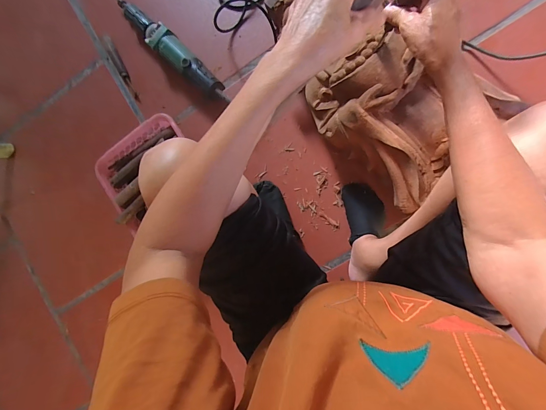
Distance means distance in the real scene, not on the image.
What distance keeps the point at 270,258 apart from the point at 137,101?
0.62m

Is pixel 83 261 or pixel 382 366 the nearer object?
pixel 382 366

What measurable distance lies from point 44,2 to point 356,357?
1.33 meters

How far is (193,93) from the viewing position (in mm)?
745

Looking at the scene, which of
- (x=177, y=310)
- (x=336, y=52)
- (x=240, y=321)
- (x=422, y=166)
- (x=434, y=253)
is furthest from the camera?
(x=422, y=166)

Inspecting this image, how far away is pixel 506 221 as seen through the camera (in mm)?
270

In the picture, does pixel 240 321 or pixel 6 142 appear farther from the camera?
pixel 6 142

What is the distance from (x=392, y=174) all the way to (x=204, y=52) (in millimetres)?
562

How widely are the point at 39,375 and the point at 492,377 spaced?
1284mm

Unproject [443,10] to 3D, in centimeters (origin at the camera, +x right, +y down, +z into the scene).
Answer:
(19.9, -22.7, 32.8)

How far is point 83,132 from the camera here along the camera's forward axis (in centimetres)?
82.9

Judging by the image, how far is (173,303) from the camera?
221 millimetres

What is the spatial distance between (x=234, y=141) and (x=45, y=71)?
39.06 inches

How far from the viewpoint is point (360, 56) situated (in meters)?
0.49

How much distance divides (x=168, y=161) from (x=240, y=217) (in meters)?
0.11

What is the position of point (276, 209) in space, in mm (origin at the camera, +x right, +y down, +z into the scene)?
(9, 10, 656)

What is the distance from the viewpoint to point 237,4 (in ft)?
2.27

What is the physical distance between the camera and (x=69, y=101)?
0.79 m

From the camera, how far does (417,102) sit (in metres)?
0.50

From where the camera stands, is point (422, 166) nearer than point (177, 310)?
No

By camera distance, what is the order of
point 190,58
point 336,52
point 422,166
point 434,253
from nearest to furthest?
1. point 336,52
2. point 434,253
3. point 422,166
4. point 190,58

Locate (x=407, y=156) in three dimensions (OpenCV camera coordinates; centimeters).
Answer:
(23.7, -8.4, 49.3)

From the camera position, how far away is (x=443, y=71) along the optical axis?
32.6 centimetres
